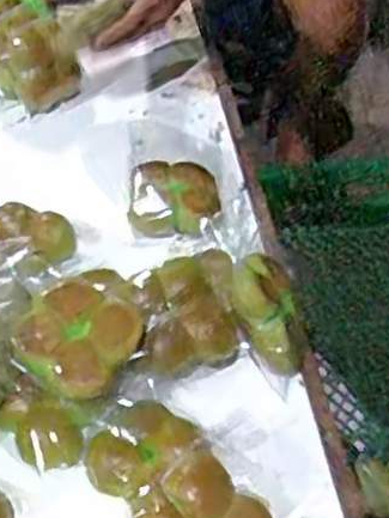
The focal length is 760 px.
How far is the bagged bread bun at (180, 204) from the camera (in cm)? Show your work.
Endpoints: (129, 203), (221, 203)
Physical span ≈ 11.0 cm
Apparent span = 221 − 129 = 92 px
Distance from the camera = focal length × physical span ÷ apparent span = 760 × 11.0 ÷ 92 = 90.9 cm
